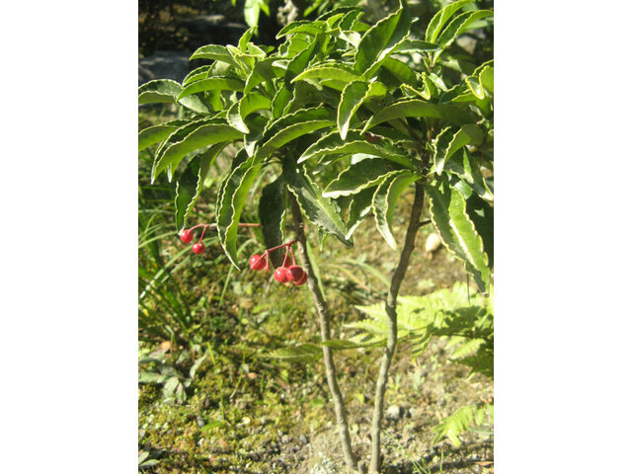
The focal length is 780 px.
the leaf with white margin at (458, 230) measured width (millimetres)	19
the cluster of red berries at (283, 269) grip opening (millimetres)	34
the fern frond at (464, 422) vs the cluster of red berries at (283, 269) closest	cluster of red berries
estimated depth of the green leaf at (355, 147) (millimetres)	411
